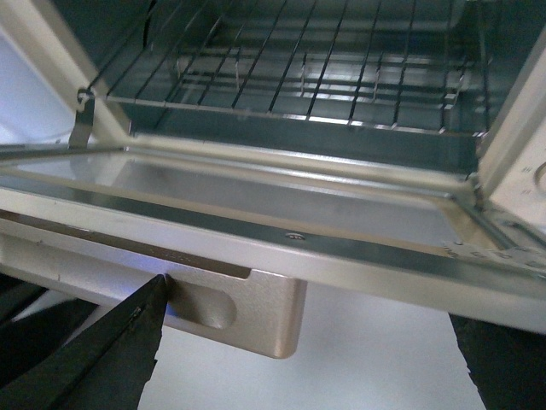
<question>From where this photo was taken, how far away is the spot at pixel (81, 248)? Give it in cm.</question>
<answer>It's roughly 10.5cm from the lens.</answer>
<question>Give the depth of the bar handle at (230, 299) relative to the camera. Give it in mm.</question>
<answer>The depth is 95mm.</answer>
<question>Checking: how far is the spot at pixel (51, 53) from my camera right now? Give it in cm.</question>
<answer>It's roughly 22.0cm from the lens.</answer>
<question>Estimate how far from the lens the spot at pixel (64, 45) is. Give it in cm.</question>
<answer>21.9cm.</answer>
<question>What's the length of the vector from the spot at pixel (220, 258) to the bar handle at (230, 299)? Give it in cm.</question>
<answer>Approximately 1.5cm.</answer>
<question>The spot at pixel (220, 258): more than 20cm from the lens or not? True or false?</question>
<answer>False.</answer>
